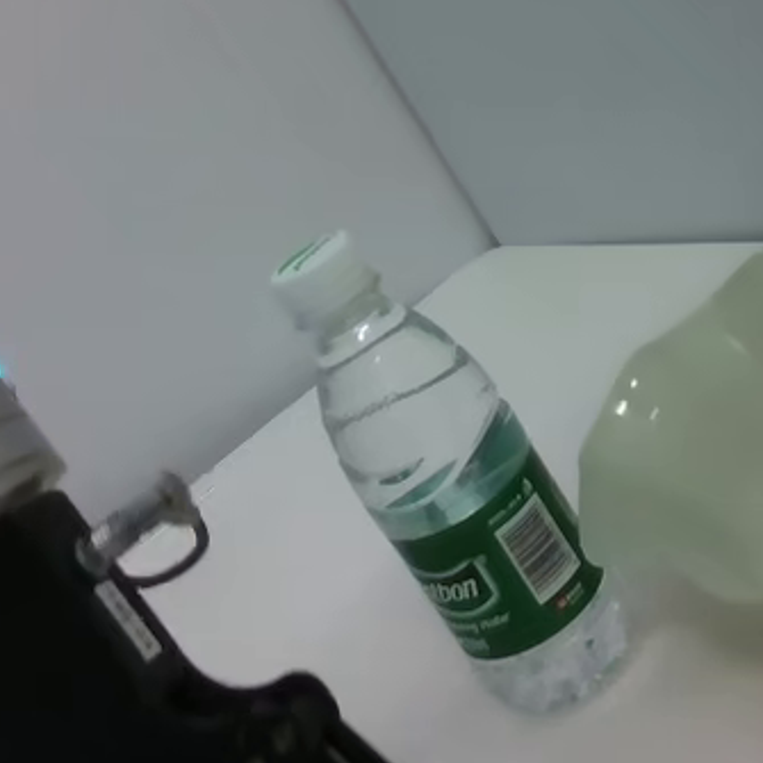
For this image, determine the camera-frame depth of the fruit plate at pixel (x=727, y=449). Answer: Approximately 52.5 centimeters.
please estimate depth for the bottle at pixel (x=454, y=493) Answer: Approximately 44.9 centimeters.
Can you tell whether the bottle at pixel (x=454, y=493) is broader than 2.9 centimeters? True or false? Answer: True.
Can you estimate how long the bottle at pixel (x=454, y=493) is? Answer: Approximately 18.3 centimeters.
